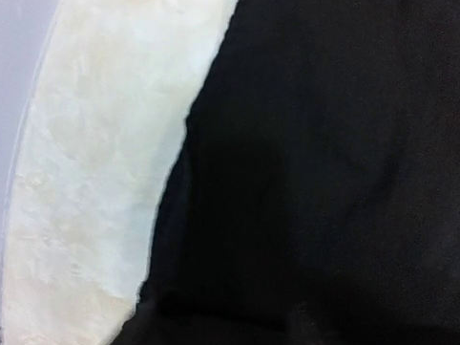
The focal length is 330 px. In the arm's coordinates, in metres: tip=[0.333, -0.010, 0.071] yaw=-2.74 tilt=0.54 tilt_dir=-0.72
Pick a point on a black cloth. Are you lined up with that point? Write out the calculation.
Black cloth: pixel (349, 179)
Where the gripper would land: (252, 270)
Gap right in the image ≈ 0.044 m
Gap up in the image ≈ 0.043 m
Image right, in the arm's axes = (cos(yaw), sin(yaw)) = (cos(-2.74), sin(-2.74)) = (-0.920, -0.391)
Image up, in the arm's axes = (-sin(yaw), cos(yaw)) = (0.391, -0.920)
Move = gap right × image right + gap up × image up = 0.044 × (-0.920, -0.391) + 0.043 × (0.391, -0.920) = (-0.024, -0.057) m
Target = tip + move = (0.333, -0.010) + (-0.024, -0.057) = (0.309, -0.067) m
Length of the move = √((-0.024)² + (-0.057)²) = 0.062 m
Lined up (within 0.02 m)? 0.062 ≥ 0.02, so no
